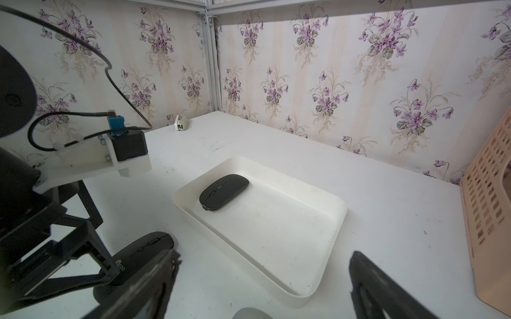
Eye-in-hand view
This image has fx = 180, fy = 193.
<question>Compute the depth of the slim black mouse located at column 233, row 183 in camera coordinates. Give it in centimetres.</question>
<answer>39 cm</answer>
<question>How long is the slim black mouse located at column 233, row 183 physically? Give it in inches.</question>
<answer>4 in</answer>
